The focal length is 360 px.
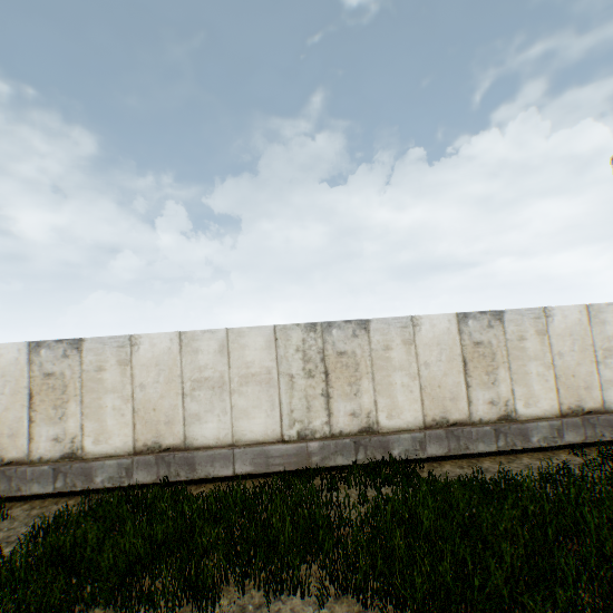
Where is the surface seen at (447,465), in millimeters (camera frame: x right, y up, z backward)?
(3489, -3990, -8978)

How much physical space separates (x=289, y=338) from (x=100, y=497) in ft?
18.0

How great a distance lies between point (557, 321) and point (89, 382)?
12.4 m

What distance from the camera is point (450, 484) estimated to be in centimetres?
722

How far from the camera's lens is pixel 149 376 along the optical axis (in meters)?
8.75

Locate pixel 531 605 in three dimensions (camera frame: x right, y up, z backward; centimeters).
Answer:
(232, -312, -376)

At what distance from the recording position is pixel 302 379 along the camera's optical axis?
9133mm

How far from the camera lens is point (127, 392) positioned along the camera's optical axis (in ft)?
28.4

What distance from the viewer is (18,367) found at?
8.45 meters

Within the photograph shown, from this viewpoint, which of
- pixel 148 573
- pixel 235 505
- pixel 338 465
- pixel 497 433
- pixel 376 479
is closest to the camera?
pixel 148 573

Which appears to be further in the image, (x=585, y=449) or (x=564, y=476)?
(x=585, y=449)

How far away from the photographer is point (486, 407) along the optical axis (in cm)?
953

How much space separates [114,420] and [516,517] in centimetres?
853

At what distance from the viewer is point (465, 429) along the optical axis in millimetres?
9356

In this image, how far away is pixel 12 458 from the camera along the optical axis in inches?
322

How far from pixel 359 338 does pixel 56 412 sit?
306 inches

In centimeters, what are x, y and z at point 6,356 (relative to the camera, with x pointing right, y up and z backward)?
(-743, -125, -846)

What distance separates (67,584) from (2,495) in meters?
5.15

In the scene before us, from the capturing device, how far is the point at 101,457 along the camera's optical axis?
8.39 metres

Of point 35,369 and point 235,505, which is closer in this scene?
point 235,505

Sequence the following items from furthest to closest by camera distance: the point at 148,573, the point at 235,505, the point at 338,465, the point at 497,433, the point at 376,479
1. the point at 497,433
2. the point at 338,465
3. the point at 376,479
4. the point at 235,505
5. the point at 148,573

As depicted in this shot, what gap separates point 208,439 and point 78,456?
3141 millimetres

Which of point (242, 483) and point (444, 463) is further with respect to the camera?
point (444, 463)
